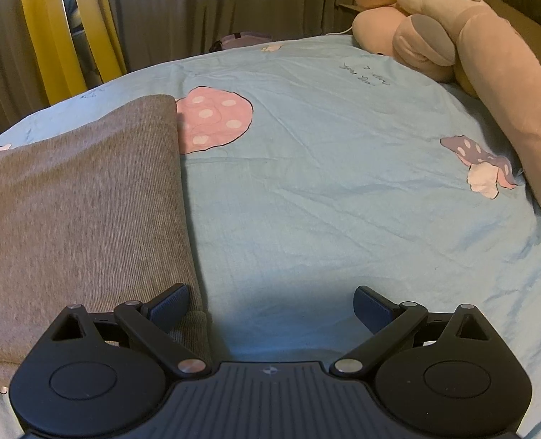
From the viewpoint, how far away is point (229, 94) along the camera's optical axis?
1.005 feet

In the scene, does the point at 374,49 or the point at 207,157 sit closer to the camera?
the point at 207,157

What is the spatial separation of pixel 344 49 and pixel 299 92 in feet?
0.767

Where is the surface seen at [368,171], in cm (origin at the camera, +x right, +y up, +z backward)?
(9.3, 4.6, -23.8)

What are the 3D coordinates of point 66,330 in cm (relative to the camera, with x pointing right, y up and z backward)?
(-7.0, -3.7, -6.5)

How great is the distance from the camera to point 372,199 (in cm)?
21.8

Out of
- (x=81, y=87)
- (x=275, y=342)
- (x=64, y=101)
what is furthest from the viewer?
(x=81, y=87)

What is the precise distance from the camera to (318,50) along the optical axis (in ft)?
1.398

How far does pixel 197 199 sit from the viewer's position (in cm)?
21.3

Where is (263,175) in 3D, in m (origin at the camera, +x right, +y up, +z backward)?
(-0.006, 0.038, -0.232)

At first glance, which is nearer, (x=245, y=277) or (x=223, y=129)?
(x=245, y=277)

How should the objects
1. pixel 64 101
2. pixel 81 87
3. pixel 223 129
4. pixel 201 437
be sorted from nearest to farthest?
pixel 201 437
pixel 223 129
pixel 64 101
pixel 81 87

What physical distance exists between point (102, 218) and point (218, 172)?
0.352 feet

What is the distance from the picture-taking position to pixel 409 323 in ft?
0.240

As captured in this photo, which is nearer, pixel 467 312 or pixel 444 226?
pixel 467 312

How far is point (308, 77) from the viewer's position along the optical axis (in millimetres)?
344

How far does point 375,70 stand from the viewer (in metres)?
0.366

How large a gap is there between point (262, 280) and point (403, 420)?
14.2 centimetres

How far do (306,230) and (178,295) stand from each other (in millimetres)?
112

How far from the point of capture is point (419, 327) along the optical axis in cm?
7.3

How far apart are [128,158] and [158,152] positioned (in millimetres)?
27

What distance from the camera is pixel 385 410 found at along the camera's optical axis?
0.131 feet

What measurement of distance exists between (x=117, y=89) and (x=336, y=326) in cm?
46.1
